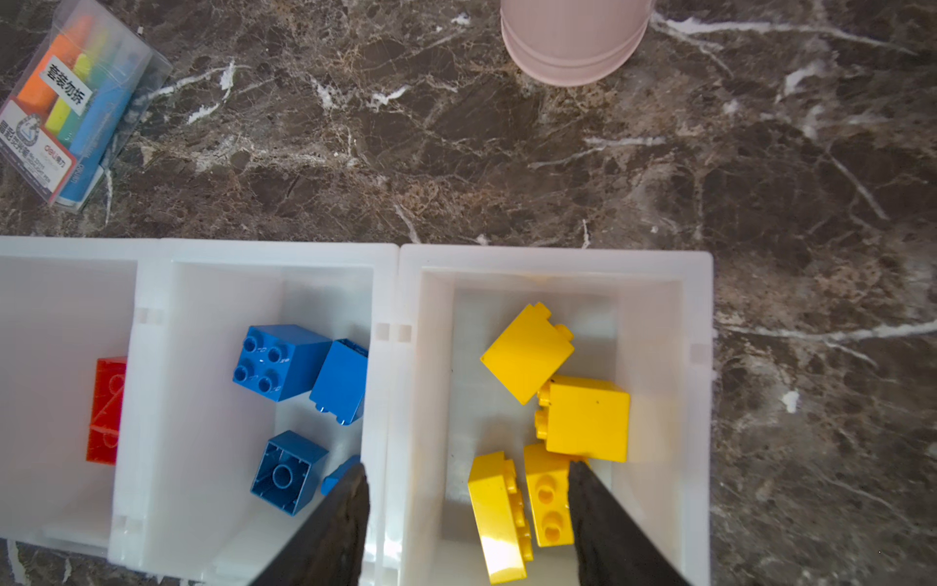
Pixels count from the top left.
Operator: Turn this photo 90° to the right: does the blue brick @ column 284, row 352 end up below or above the yellow lego @ column 532, row 348?
Robot: Above.
Operator: If this photo were flipped vertically, which side of the blue brick @ column 284, row 352 would the yellow lego @ column 532, row 348 appear on, left or right?
Robot: Right.
